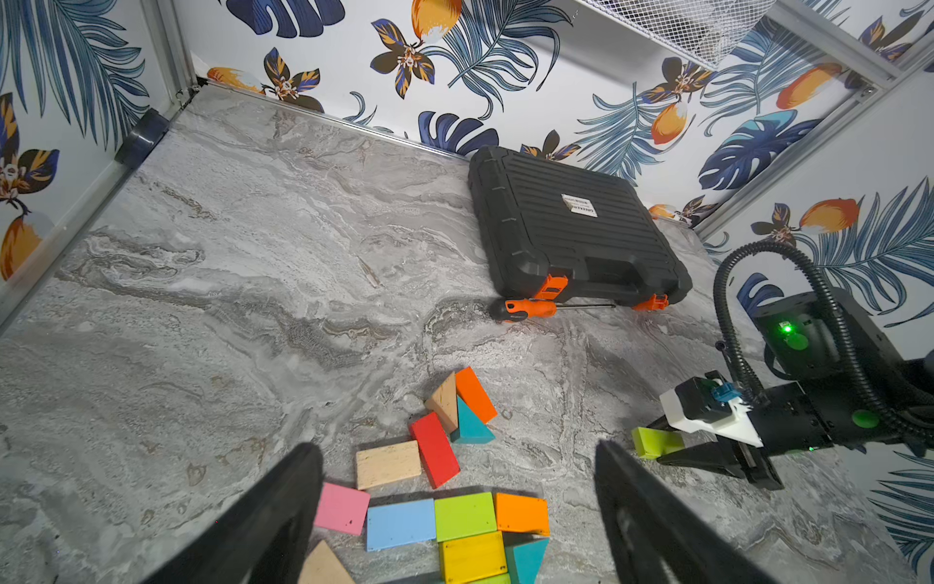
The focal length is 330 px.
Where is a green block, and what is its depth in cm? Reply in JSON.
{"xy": [465, 516], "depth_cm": 30.7}
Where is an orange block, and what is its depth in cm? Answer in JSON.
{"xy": [472, 392], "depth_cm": 37.6}
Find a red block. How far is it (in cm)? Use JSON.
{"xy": [439, 459], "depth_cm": 32.7}
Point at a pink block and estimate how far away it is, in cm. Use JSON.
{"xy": [342, 503], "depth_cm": 27.9}
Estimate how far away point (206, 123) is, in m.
0.484
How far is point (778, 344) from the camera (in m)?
0.309
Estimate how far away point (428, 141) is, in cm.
69.2
